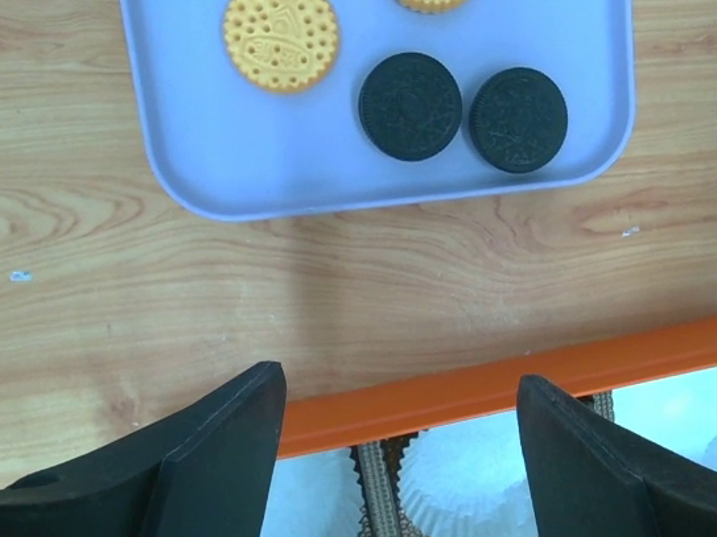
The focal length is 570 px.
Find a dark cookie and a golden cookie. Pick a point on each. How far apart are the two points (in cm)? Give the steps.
Dark cookie: at (409, 104), depth ≈ 25.0 cm
Golden cookie: at (281, 23), depth ≈ 24.0 cm
Offset across the image ≈ 6.3 cm
Depth offset = 25.0 − 24.0 = 1.0 cm
Straight-line distance = √(offset across the image² + depth offset²) = √(6.3² + 1.0²) = 6.4 cm
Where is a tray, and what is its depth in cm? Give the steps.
Location: (262, 155)
Edges: (137, 103), (634, 103)
Size in the image = 634 − 137 = 497 px
Real size ≈ 22.1 cm
Distance from the camera = focal length × real size / size in the image = 570 × 22.1 / 497 = 25.3 cm
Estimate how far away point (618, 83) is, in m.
0.27
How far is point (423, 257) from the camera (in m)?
0.28
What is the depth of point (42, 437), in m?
0.27
